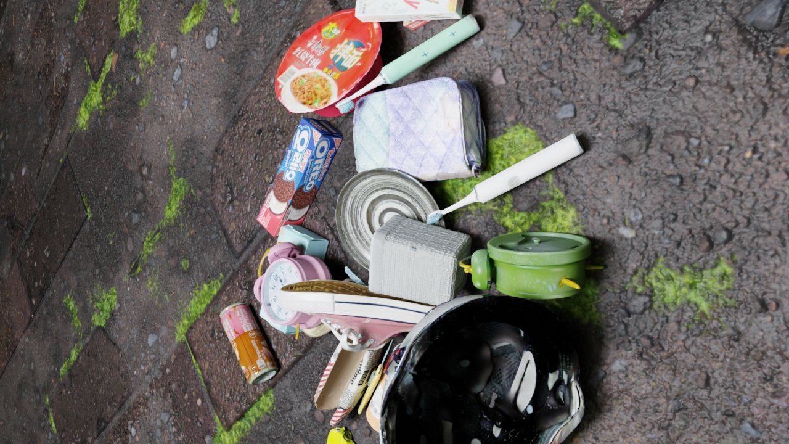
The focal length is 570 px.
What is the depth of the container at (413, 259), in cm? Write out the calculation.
Edges: (370, 252), (466, 274)
Real size across the view: about 13.2 cm
Apparent size = sqrt((466 - 370)^2 + (274 - 252)^2) = 98 px
Distance from the camera = focal length * real size / apparent size = 570 * 13.2 / 98 = 76.8 cm
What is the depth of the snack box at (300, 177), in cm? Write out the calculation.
Edges: (326, 120), (272, 236)
Real size across the view: about 21.8 cm
Apparent size = sqrt((326 - 272)^2 + (236 - 120)^2) = 128 px
Distance from the camera = focal length * real size / apparent size = 570 * 21.8 / 128 = 97.1 cm
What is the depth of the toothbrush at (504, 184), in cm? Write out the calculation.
Edges: (426, 220), (579, 142)
Real size across the view: about 21.9 cm
Apparent size = sqrt((579 - 426)^2 + (220 - 142)^2) = 172 px
Distance from the camera = focal length * real size / apparent size = 570 * 21.9 / 172 = 72.6 cm
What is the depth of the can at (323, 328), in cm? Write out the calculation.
Edges: (351, 279), (305, 334)
Real size across the view: about 11.5 cm
Apparent size = sqrt((351 - 305)^2 + (334 - 279)^2) = 72 px
Distance from the camera = focal length * real size / apparent size = 570 * 11.5 / 72 = 91.0 cm
